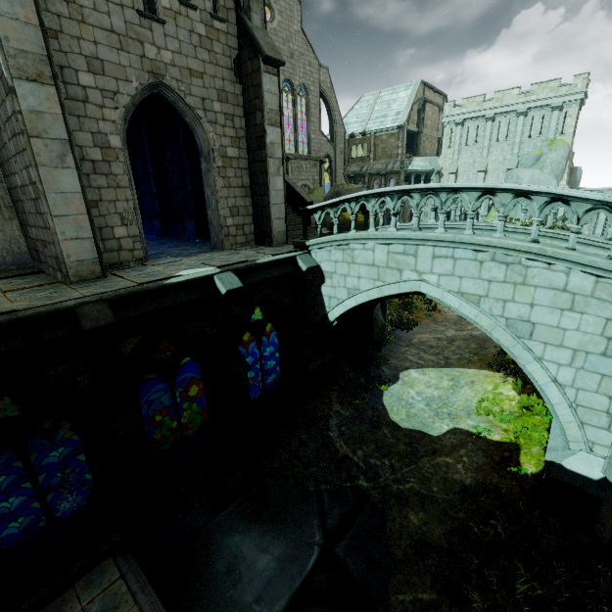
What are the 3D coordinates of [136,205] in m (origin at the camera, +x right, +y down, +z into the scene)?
(-5.01, -2.98, 9.23)

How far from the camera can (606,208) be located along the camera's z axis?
6096 millimetres

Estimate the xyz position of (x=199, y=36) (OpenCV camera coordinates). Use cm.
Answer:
(-326, -820, 953)

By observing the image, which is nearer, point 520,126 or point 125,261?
point 125,261

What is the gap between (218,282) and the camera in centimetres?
814

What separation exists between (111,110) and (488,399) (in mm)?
15248

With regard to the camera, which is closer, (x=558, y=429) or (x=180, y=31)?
(x=558, y=429)

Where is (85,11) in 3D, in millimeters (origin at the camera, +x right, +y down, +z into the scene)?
(-5265, -7040, 7459)

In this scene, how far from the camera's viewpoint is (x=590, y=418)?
7016mm

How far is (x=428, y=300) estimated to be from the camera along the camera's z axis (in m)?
23.6

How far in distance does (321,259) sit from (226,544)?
859 centimetres

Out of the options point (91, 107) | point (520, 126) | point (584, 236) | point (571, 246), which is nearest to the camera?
point (571, 246)

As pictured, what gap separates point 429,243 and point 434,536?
7394 mm

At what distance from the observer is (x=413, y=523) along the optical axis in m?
8.22

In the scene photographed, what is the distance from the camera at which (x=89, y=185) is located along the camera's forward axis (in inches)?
322

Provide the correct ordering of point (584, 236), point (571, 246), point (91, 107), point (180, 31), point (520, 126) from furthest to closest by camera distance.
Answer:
point (520, 126), point (180, 31), point (584, 236), point (91, 107), point (571, 246)

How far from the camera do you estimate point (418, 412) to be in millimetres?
12011

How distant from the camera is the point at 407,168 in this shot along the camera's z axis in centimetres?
4187

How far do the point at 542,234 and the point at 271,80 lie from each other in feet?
32.3

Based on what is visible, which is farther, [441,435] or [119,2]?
[441,435]

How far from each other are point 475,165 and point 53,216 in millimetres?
45033

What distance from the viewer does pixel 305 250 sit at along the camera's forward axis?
11.2 m

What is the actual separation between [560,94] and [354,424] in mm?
41984
